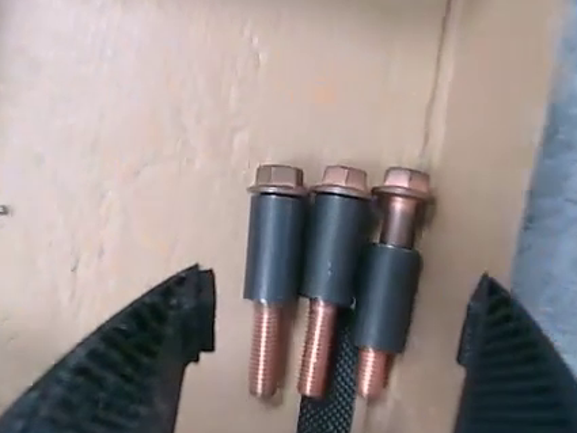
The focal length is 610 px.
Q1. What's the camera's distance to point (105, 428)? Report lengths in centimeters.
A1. 8.8cm.

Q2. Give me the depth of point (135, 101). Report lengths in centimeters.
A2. 20.8cm.

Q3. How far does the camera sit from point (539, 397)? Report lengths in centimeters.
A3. 9.8cm.

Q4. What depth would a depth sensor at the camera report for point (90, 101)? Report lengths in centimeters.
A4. 20.7cm.

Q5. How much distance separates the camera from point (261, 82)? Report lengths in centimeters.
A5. 21.0cm.

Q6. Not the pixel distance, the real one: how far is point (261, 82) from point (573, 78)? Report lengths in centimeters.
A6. 10.6cm.

